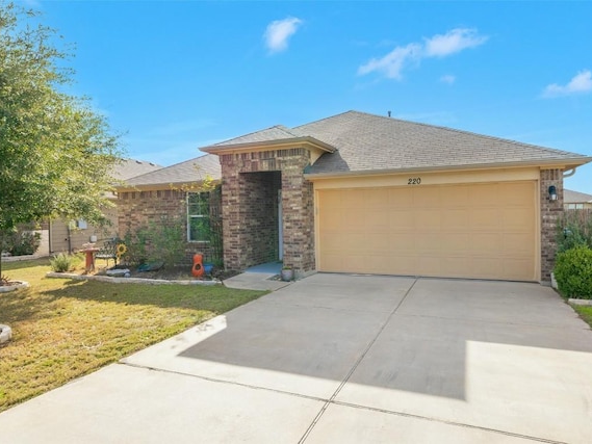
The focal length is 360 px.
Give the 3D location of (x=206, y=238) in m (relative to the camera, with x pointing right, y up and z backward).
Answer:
(-2.77, -0.51, -11.35)

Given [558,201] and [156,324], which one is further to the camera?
[558,201]

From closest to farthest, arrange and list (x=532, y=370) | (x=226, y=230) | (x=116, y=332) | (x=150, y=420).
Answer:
(x=150, y=420) → (x=532, y=370) → (x=116, y=332) → (x=226, y=230)

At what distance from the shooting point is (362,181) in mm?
9552

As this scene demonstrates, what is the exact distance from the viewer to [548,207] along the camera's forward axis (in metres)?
7.99

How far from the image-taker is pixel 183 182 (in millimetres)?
11369

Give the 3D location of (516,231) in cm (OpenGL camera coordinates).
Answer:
(519, -22, -838)

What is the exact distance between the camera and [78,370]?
13.9 feet

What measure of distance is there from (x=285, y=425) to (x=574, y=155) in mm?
8099

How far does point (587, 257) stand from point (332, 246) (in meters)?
5.67

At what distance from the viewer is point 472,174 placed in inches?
334

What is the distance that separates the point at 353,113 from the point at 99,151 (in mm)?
9276

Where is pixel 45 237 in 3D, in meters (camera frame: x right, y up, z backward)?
(-11.40, -0.71, -16.86)

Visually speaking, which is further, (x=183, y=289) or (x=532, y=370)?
(x=183, y=289)

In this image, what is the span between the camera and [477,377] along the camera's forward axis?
374 centimetres

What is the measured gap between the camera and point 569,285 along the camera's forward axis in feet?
21.8

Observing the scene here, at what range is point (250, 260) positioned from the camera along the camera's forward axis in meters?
10.8

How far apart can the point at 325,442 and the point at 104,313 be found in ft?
17.9

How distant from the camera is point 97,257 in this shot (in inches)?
577

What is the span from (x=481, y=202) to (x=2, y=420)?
9164mm

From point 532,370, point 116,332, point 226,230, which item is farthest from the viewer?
point 226,230

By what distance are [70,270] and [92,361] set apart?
824cm
